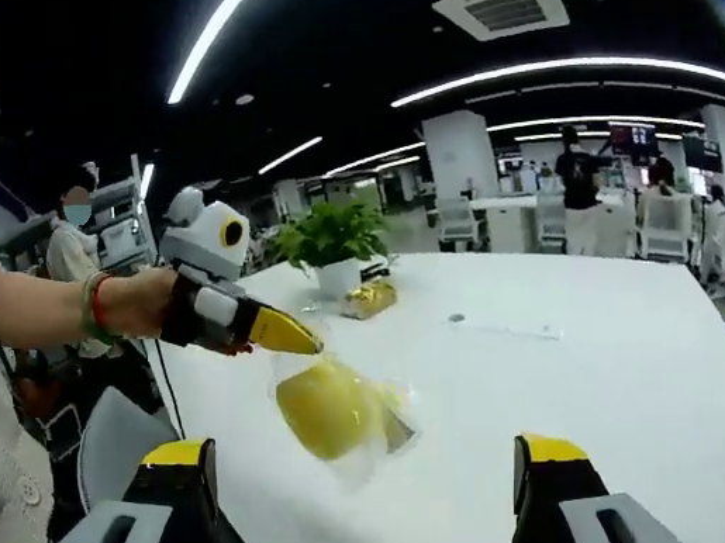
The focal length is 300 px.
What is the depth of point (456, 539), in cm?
21.8
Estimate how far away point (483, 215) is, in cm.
315.2
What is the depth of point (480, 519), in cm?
23.2
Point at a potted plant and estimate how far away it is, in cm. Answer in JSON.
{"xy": [335, 238], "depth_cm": 89.4}
